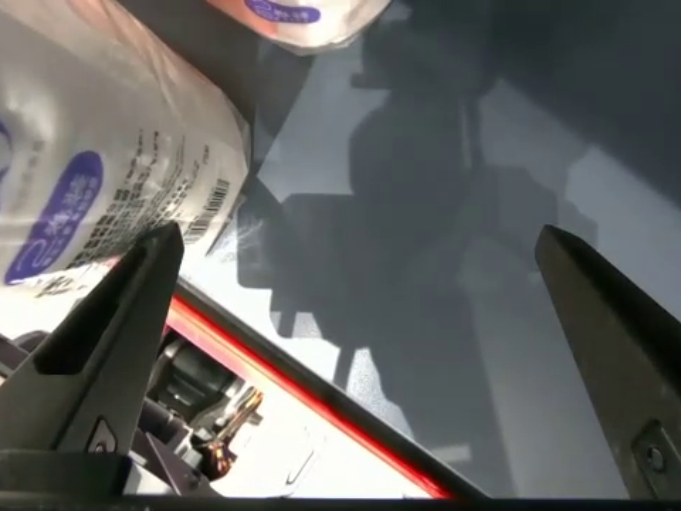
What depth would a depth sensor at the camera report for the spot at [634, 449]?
The spot at [634, 449] sits about 8.5 cm away.
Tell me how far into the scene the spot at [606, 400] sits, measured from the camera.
I'd estimate 9.5 cm.
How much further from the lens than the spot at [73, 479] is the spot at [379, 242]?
Roughly 12.2 cm farther from the camera.
